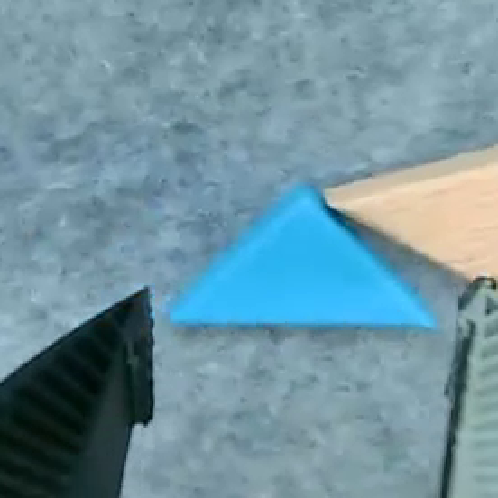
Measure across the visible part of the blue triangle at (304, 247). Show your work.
Physical size ≈ 2.4 cm
Opposite edges: (303, 325), (305, 186)
Size in the image = √((305 - 303)² + (325 - 186)²) = 139 px
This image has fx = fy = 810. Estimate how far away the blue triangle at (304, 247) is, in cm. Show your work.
Depth = focal length × physical size / size in the image = 810 × 2.4 / 139 = 14.0 cm
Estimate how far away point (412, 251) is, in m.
0.145
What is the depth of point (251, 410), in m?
0.160
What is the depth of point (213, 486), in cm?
16.6
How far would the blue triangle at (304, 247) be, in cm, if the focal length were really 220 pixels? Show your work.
Depth = focal length × physical size / size in the image = 220 × 2.4 / 139 = 3.8 cm
